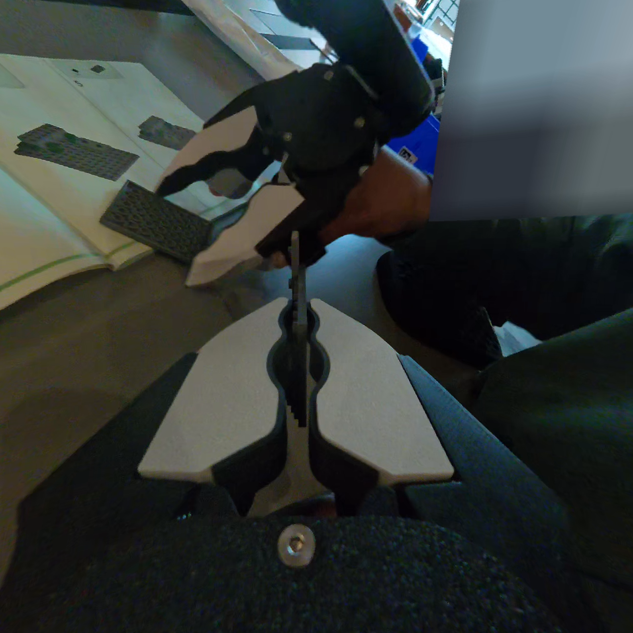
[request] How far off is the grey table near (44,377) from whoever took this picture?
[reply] Depth: 14.2 centimeters.
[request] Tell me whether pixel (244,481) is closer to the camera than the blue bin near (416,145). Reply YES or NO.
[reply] YES
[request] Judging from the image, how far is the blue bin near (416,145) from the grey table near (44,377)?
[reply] 66.6 centimeters or so.
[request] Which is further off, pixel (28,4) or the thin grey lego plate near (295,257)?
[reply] Pixel (28,4), it's more distant.
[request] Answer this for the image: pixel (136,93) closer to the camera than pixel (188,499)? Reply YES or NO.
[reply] NO
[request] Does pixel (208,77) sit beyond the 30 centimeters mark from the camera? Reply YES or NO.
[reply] YES
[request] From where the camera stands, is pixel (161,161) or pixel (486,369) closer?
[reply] Pixel (161,161), I think.
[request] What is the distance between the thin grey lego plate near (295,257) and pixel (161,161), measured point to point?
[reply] Roughly 19.4 centimeters.
